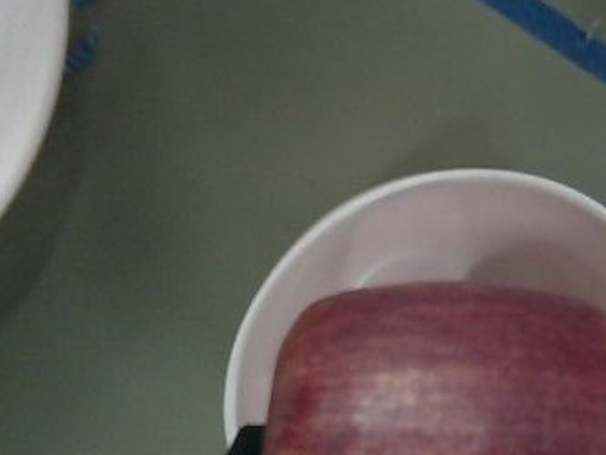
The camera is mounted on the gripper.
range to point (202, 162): 0.25m.
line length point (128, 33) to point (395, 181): 0.08m.
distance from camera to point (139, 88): 0.25m.
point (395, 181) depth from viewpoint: 0.25m.
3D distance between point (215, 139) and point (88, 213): 0.04m.
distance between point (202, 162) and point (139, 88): 0.03m.
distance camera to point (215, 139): 0.25m.
